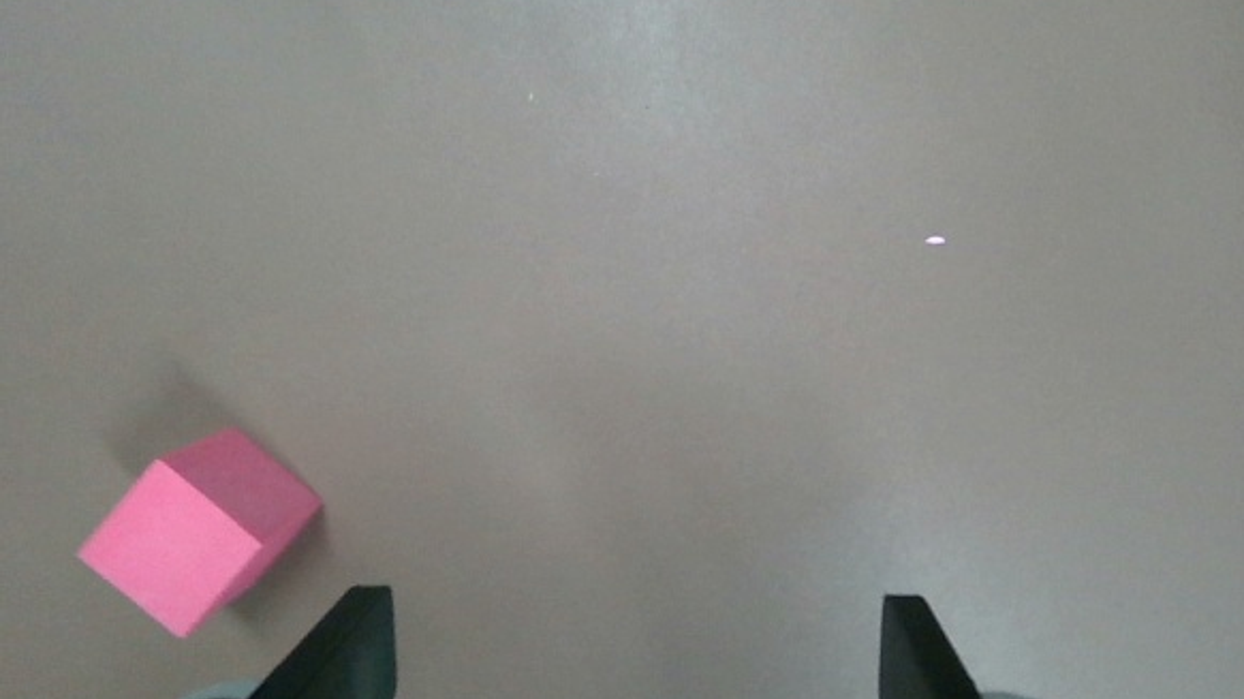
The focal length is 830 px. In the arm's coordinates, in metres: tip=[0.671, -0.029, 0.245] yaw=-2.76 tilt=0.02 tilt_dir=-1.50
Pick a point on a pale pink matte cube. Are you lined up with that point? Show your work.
Pale pink matte cube: pixel (210, 516)
Where the gripper would land: (668, 412)
Error right in the image: about -0.200 m
Error up in the image: about -0.032 m
Image right, in the arm's axes = (cos(yaw), sin(yaw)) = (cos(-2.76), sin(-2.76)) = (-0.928, -0.372)
Image up, in the arm's axes = (-sin(yaw), cos(yaw)) = (0.372, -0.928)
Move = error right * image right + error up * image up = -0.200 * (-0.928, -0.372) + (-0.032) * (0.372, -0.928) = (0.174, 0.104) m
Goal = tip + move = (0.671, -0.029) + (0.174, 0.104) = (0.845, 0.075) m
Distance to move = sqrt(0.174^2 + 0.104^2) = 0.203 m
Lined up (within 0.02 m)? 0.203 >= 0.02, so no
